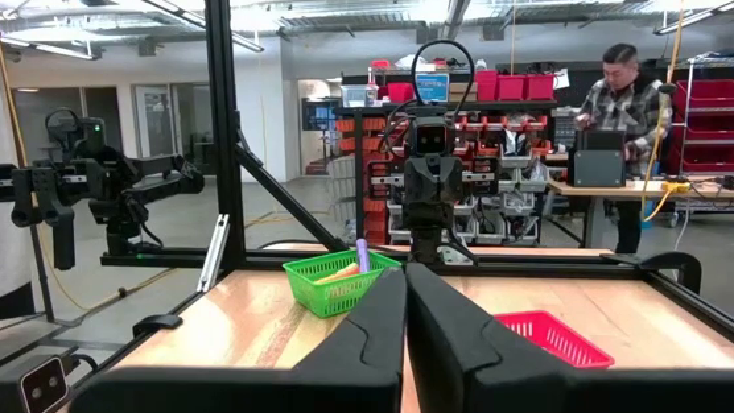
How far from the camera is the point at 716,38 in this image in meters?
4.190

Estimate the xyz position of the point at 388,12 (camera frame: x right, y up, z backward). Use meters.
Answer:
(0.215, 1.933, -4.263)

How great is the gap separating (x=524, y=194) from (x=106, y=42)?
4.526m

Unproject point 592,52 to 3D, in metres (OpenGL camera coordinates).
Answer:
(2.285, 1.570, -4.374)

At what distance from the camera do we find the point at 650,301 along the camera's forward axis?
24.97 inches

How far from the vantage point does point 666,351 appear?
49.6 cm

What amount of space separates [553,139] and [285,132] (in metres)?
3.024

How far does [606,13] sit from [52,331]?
511.3 centimetres

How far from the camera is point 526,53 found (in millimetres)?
4389

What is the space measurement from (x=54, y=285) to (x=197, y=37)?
116.24 inches

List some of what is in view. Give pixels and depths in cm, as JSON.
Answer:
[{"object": "green basket", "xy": [335, 283], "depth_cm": 58.5}, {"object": "purple marker", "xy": [362, 255], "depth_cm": 66.9}]

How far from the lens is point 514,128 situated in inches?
82.63

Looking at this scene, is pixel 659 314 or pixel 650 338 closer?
pixel 650 338

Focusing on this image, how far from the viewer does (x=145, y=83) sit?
4.490m

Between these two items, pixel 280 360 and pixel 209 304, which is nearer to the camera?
pixel 280 360

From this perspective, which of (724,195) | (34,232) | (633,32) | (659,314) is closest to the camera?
(659,314)

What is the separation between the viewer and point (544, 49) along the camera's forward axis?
4.380 meters

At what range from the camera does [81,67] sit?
4.459m
